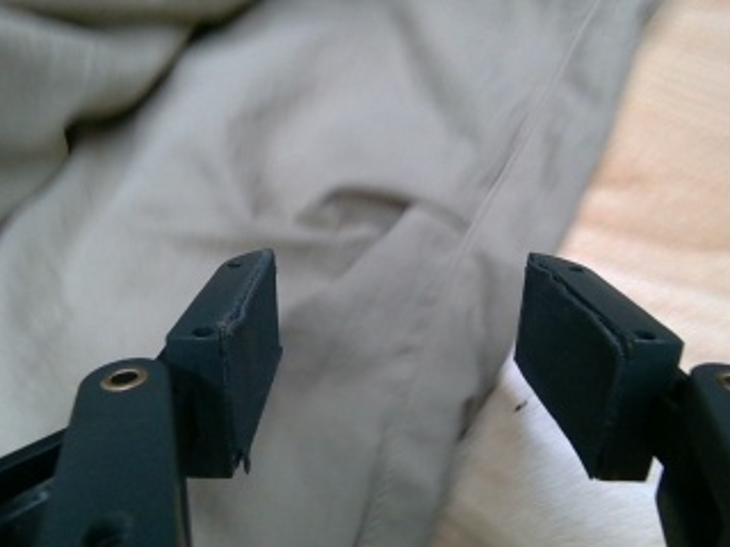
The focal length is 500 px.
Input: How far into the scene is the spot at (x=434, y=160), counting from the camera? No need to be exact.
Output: 4 inches
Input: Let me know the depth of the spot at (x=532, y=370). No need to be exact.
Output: 3 inches
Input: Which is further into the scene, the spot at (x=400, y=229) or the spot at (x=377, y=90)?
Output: The spot at (x=377, y=90)
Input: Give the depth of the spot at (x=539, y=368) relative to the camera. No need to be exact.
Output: 3 inches
